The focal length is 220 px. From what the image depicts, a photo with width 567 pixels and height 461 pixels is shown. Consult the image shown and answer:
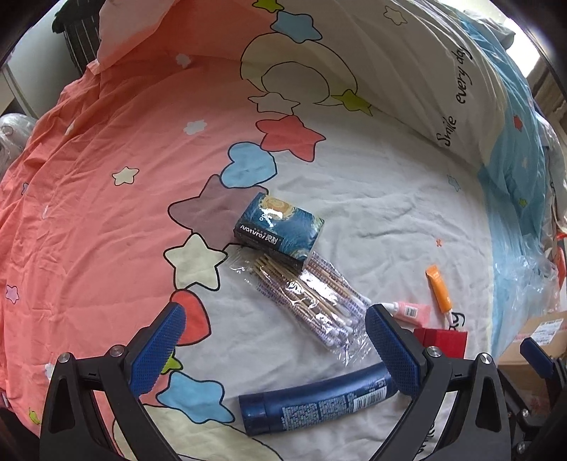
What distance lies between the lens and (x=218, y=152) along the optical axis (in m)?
0.219

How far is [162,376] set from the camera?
0.147m

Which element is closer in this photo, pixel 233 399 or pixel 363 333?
pixel 233 399

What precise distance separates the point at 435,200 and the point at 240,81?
335 mm

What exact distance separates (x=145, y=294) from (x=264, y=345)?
113 millimetres

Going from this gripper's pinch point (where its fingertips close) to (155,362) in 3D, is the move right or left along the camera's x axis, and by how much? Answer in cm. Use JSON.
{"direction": "left", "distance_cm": 5.3}

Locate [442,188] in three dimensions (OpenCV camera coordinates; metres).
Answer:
(0.255, -0.083, 0.254)

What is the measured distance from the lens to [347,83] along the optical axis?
0.850 ft

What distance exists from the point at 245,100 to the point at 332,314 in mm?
280

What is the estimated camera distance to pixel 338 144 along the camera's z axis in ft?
0.804

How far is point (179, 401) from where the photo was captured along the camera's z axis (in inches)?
5.56

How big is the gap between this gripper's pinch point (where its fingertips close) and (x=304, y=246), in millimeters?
52

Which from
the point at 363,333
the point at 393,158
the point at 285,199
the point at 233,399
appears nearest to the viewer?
the point at 233,399

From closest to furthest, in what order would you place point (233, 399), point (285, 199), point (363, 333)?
point (233, 399) < point (363, 333) < point (285, 199)

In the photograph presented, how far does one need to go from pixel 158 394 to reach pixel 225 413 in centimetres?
6.3

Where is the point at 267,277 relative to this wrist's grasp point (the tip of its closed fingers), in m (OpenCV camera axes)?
(-0.006, -0.005, 0.051)

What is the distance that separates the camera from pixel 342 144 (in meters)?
0.247

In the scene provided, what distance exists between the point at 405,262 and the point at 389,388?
132 mm

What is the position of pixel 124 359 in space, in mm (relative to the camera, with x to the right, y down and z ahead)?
(-59, 45, 61)

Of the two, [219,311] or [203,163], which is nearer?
[219,311]

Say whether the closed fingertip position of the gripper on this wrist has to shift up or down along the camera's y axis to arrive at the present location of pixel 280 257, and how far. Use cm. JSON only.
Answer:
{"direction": "up", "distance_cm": 2.3}

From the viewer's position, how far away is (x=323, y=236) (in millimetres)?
204

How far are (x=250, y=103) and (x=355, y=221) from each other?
207 mm

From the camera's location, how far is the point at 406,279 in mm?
201

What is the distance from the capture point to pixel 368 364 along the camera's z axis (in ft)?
0.559

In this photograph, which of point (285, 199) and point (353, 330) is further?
point (285, 199)

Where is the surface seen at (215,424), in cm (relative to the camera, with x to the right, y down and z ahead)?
(-5.3, 16.2, 13.9)
